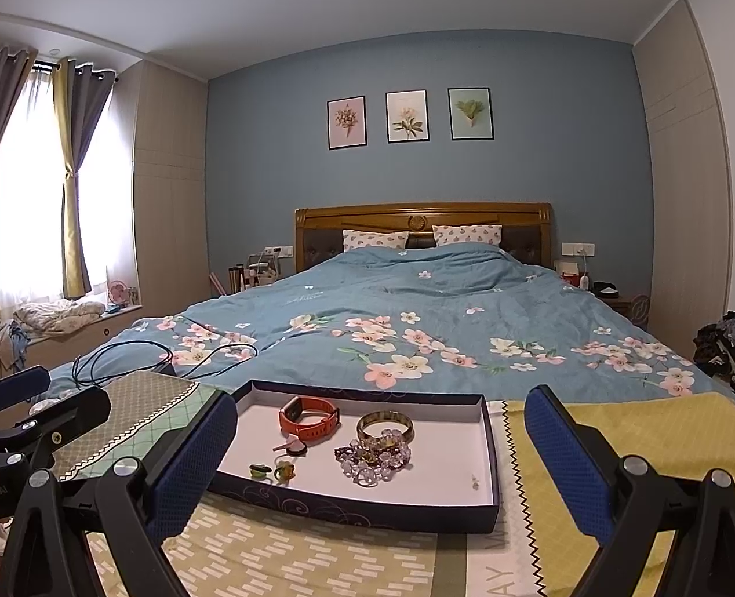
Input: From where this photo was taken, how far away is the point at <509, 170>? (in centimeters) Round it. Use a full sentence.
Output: Seen from the camera, the point at <509, 170> lies at a depth of 217 centimetres.
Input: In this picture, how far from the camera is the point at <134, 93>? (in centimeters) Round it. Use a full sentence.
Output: Along the camera's viewing axis, the point at <134, 93> is 193 centimetres out.
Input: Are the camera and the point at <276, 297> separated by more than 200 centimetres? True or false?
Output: false
